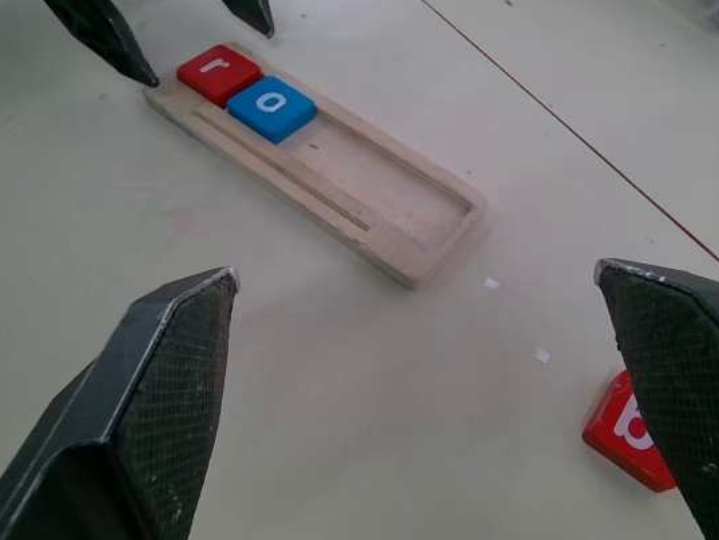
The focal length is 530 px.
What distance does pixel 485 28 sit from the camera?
1.047 feet

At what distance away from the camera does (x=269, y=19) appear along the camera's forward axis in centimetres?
29.2

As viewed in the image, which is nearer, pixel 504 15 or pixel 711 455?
pixel 711 455

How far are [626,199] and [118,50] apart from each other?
0.821ft

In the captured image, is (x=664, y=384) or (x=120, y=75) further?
(x=120, y=75)

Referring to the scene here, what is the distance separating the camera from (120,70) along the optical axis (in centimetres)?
25.8

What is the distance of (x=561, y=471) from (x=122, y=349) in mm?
156

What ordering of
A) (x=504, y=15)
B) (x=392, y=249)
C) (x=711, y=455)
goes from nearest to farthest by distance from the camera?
1. (x=711, y=455)
2. (x=392, y=249)
3. (x=504, y=15)

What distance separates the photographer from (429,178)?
24.5 centimetres

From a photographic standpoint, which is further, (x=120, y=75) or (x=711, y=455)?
(x=120, y=75)

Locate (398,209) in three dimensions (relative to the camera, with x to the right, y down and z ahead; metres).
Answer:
(0.018, -0.027, 0.235)

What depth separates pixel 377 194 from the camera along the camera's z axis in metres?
0.239

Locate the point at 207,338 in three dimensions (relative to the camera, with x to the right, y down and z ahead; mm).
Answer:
(-25, 11, 86)

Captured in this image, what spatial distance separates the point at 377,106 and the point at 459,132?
44 mm

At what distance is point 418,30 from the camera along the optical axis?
31.3 centimetres

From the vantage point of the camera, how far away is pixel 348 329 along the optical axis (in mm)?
200

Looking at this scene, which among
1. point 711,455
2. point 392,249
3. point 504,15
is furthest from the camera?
point 504,15

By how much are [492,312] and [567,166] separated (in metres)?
0.096

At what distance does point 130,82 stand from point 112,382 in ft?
0.824

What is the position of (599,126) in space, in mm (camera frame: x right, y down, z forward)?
(126, -76, 274)

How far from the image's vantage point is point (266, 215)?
9.06 inches

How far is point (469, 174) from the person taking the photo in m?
0.250

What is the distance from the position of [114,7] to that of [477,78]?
187mm
